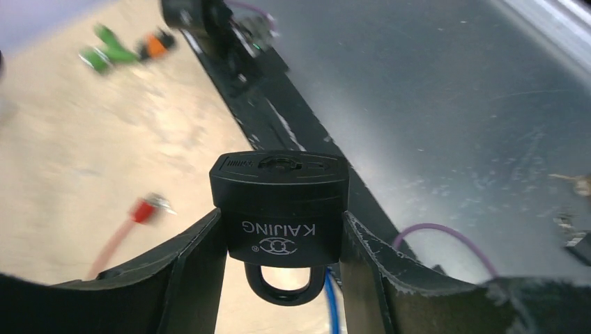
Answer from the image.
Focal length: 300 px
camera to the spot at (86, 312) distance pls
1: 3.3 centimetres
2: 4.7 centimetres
2

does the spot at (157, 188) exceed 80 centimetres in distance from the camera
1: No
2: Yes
1

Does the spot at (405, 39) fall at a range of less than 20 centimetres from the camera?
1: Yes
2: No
2

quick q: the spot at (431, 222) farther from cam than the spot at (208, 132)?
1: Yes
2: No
2

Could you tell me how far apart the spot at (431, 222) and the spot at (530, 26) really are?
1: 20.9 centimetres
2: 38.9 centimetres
2

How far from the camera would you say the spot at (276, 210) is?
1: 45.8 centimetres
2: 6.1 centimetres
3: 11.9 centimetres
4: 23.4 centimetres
3

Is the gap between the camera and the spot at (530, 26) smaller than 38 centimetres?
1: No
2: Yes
1

